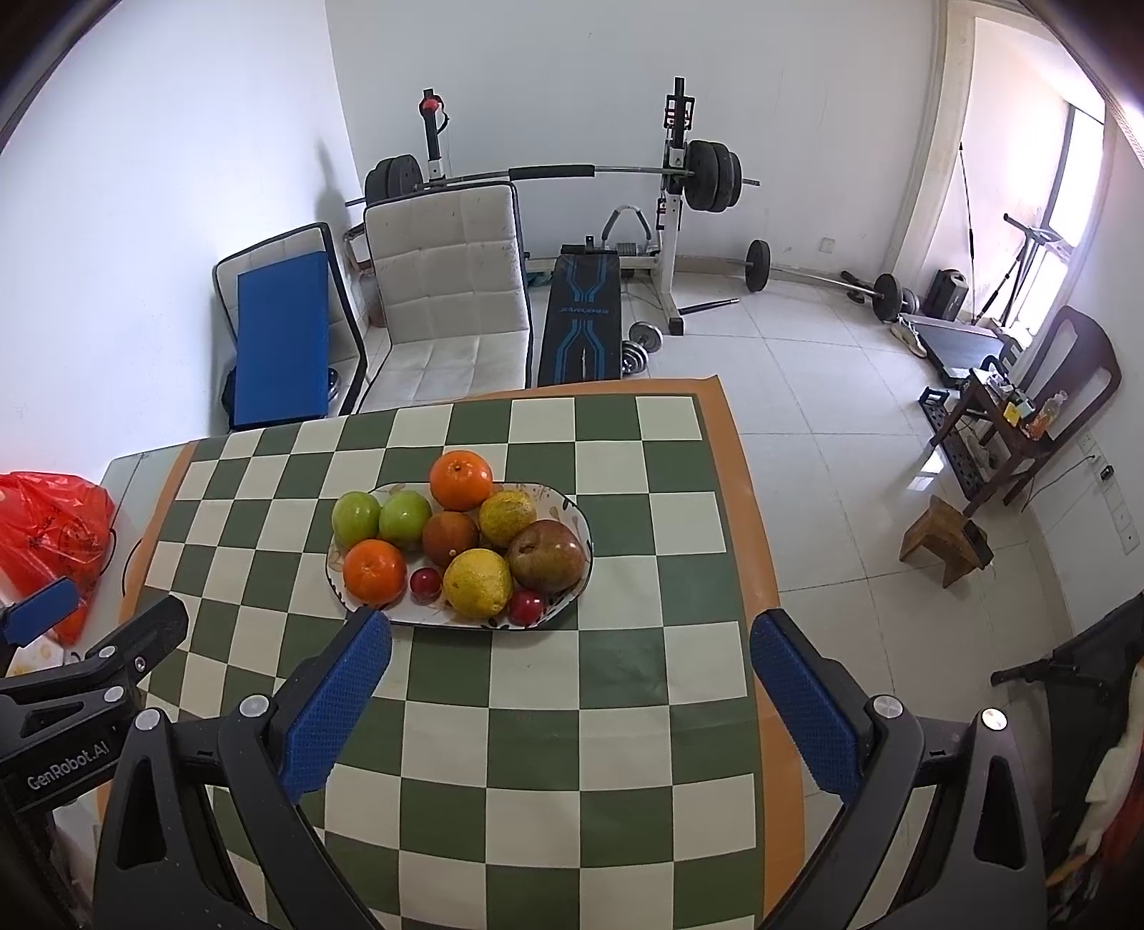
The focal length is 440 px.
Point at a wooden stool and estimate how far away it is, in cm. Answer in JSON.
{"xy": [945, 536], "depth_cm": 97.2}
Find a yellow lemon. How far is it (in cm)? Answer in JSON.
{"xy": [477, 581], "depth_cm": 35.0}
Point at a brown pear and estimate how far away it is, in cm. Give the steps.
Pixel: (545, 555)
Edge pixels: (525, 528), (568, 589)
Apparent span = sqrt((568 - 525)**2 + (589 - 528)**2) = 75 px
Actual span ~ 6.4 cm
Depth = focal length * actual span / apparent span = 440 * 6.4 / 75 = 37.5 cm
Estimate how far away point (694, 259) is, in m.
2.081
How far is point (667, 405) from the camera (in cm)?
54.6
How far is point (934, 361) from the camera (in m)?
1.700
